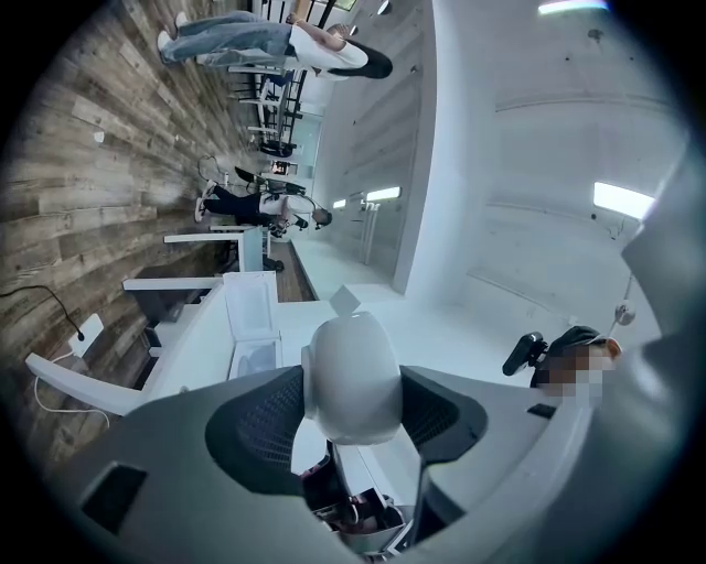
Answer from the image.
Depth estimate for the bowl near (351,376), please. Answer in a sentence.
The depth is 8.8 cm.
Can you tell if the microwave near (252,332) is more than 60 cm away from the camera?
Yes
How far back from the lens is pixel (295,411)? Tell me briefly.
About 8.3 cm.
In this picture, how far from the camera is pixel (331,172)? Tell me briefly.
479.7 cm from the camera.
